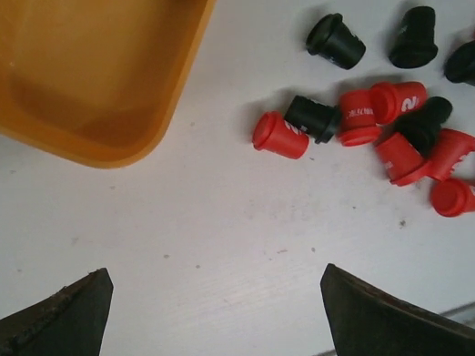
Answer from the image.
real length of the black-lidded cup at (331, 40) in inches? No need to be exact. Just the number.
Answer:
2
